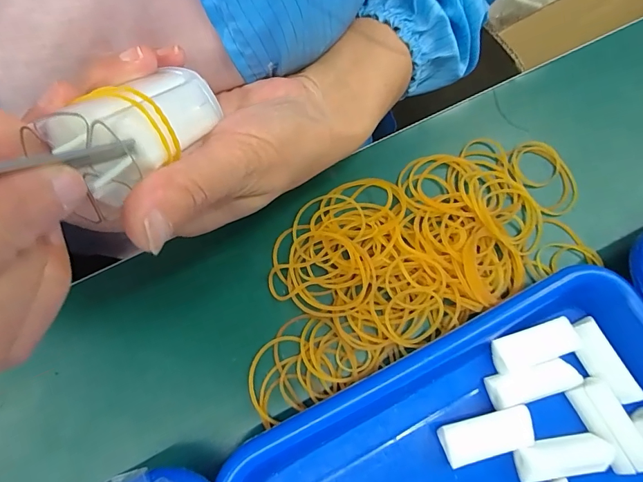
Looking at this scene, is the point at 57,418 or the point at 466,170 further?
the point at 466,170

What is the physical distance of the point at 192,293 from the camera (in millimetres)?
240

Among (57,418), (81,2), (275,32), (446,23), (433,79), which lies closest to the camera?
(81,2)

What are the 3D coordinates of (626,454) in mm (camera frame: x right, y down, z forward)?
(155, 109, 206)

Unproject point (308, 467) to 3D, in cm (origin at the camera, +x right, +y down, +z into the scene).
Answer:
(-0.7, 11.5, 20.5)

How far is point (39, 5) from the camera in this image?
5.77 inches

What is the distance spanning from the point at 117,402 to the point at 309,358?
104mm

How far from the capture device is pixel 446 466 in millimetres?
209

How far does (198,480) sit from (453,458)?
0.399ft

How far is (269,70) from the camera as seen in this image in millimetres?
196

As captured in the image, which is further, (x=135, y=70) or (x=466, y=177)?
(x=466, y=177)

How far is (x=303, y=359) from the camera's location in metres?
0.22

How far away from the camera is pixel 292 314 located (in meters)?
0.24

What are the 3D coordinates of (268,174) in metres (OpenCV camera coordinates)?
(-0.022, -0.027, 0.161)

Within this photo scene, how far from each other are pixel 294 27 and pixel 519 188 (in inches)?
6.96

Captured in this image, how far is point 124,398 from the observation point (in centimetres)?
21.5

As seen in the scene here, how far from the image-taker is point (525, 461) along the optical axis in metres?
0.20

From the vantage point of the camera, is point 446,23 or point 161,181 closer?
point 161,181

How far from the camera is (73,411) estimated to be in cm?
20.6

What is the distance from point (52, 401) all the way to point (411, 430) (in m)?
0.19

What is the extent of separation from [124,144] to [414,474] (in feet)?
0.67

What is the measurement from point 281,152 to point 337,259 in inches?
3.49

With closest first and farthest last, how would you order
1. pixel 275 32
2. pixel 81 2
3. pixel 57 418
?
1. pixel 81 2
2. pixel 275 32
3. pixel 57 418
